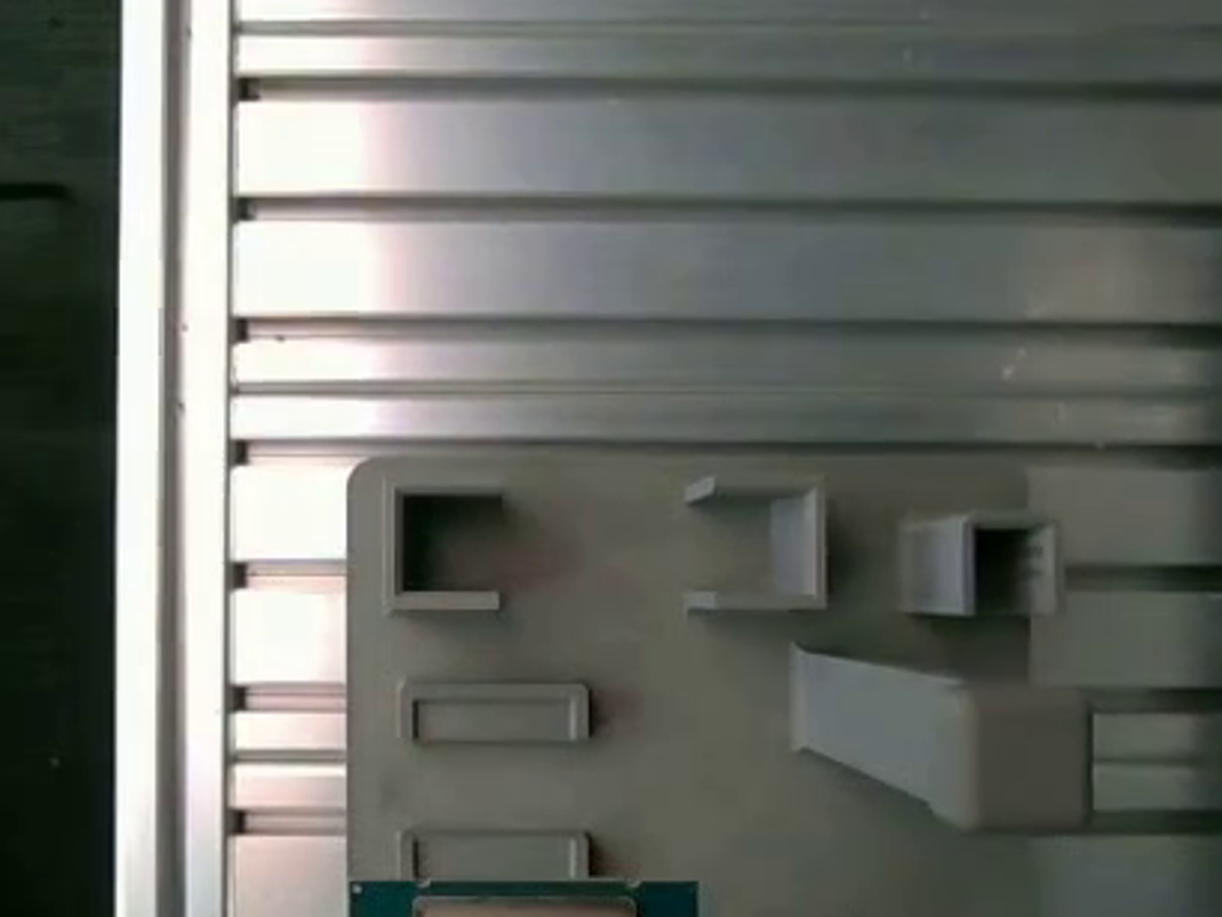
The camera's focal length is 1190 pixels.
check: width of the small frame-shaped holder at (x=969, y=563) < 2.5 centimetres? no
